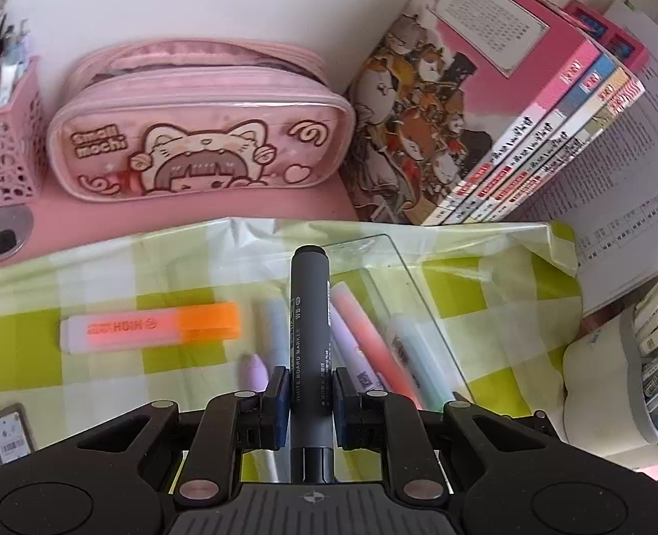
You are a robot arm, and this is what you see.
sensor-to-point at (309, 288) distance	16 centimetres
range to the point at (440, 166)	25 centimetres
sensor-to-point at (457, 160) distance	23 centimetres
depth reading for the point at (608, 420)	23 centimetres
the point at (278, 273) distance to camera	27 centimetres
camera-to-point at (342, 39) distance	29 centimetres
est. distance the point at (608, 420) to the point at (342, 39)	39 centimetres
